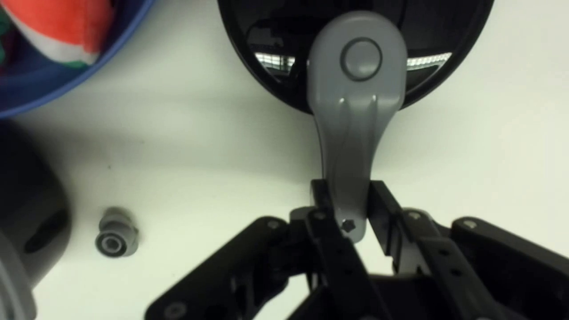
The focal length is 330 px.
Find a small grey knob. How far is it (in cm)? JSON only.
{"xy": [116, 233], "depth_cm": 19.0}
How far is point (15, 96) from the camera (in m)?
0.15
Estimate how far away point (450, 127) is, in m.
0.19
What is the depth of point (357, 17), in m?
0.13
